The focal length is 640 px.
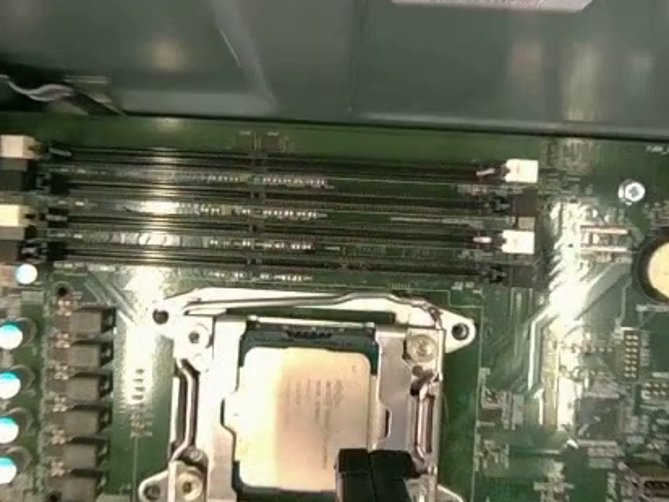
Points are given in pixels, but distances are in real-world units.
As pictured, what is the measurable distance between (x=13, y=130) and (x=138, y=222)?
0.166 feet

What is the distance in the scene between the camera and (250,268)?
203 millimetres

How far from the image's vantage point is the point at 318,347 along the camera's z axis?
19.9 centimetres

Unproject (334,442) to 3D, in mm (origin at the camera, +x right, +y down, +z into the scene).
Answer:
(0, 59, 198)

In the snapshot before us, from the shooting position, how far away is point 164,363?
0.205 m

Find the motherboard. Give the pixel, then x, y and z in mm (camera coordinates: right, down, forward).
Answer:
[593,371], at (83, 38, 206)

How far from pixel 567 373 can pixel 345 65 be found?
125 millimetres

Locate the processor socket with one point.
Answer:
[303,402]

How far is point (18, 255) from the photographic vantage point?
186 mm

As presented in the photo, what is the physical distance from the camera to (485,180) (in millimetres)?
200

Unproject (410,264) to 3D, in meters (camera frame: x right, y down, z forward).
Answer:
(0.024, 0.004, 0.202)

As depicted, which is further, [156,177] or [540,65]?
[156,177]

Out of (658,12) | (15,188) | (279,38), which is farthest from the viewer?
(15,188)

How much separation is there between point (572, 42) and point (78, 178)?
0.496 feet

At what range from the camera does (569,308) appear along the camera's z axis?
0.205 metres

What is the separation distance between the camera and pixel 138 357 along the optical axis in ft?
0.672

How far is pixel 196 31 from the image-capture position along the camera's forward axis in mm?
125

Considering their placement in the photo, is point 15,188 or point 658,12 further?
point 15,188

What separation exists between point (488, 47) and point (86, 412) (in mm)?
159
